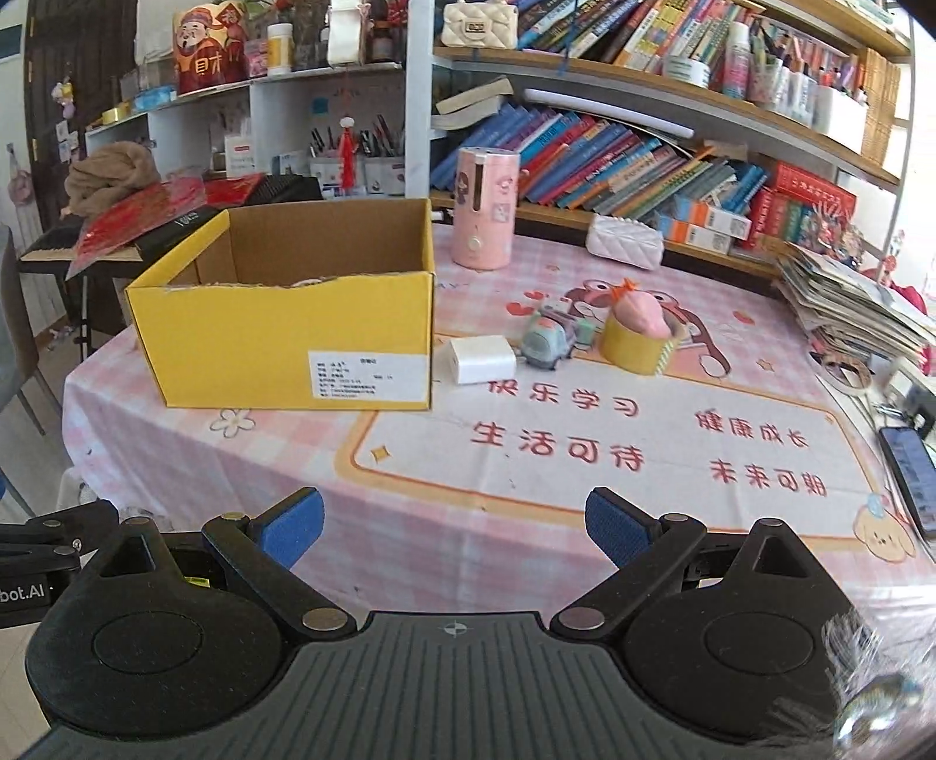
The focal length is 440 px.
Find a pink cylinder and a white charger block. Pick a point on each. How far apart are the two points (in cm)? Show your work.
Pink cylinder: at (485, 208), depth ~ 52.3 cm
White charger block: at (480, 360), depth ~ 36.4 cm
Difference across the image ~ 20.7 cm
Depth difference = 52.3 - 36.4 = 15.9 cm
Distance = sqrt(difference across the image**2 + depth difference**2) = sqrt(20.7**2 + 15.9**2) = 26.1 cm
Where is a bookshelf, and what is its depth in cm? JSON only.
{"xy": [643, 146], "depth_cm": 63.7}
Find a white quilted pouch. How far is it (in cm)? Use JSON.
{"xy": [624, 240], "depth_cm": 61.0}
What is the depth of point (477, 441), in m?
0.321
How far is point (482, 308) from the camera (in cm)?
48.8
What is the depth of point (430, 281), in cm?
28.0
